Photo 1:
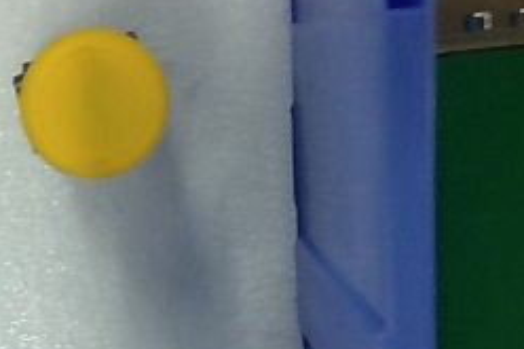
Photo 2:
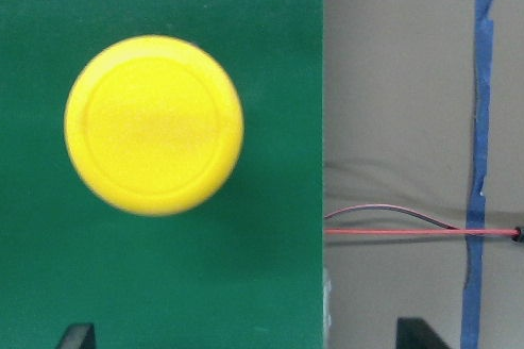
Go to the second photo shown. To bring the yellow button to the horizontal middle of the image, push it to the right.
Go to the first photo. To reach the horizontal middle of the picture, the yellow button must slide right.
